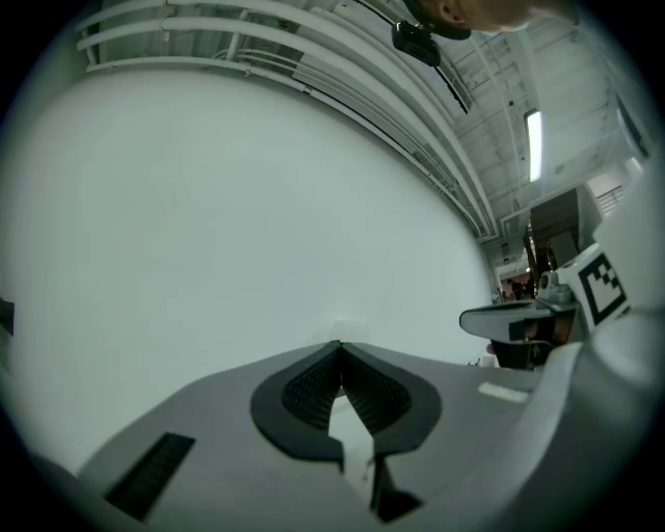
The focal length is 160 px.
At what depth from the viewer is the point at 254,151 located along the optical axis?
1.476 feet

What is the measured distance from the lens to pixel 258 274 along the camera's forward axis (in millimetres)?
362

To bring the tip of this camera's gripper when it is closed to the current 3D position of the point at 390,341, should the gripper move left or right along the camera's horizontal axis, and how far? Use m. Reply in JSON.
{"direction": "right", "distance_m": 0.204}

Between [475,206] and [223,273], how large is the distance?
287.8 centimetres

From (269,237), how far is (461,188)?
2373mm

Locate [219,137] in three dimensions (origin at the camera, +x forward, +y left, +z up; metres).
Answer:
(0.388, 0.402, 0.451)

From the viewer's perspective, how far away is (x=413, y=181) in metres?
1.226

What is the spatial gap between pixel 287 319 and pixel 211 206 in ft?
1.168

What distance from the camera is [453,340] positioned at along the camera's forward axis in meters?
0.858

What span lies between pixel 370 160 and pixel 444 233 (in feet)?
3.148

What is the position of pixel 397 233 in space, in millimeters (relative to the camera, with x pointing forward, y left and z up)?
(778, -332, 168)

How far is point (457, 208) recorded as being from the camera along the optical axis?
208.5 centimetres

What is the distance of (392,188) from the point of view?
36.27 inches

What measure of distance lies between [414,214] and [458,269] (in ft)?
2.596

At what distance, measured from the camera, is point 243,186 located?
39.8cm

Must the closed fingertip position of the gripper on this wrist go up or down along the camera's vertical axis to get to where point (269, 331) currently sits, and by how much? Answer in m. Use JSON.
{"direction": "down", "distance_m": 0.105}

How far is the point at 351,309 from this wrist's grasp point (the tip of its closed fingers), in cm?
38.8

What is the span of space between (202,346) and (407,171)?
67.45 inches

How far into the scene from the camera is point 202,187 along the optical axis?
0.329 m

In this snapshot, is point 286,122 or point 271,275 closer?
point 271,275

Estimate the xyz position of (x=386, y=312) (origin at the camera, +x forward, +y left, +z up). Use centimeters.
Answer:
(56.7, -19.8, -17.9)

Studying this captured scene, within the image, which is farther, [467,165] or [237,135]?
[467,165]

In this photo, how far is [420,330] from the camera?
2.178 ft

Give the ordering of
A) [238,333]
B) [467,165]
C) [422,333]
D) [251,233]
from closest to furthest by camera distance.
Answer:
[238,333] < [251,233] < [422,333] < [467,165]

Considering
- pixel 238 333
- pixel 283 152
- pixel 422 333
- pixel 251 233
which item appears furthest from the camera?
pixel 422 333

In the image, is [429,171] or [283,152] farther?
[429,171]

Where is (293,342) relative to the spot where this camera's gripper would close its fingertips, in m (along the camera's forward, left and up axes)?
(0.251, 0.108, -0.139)
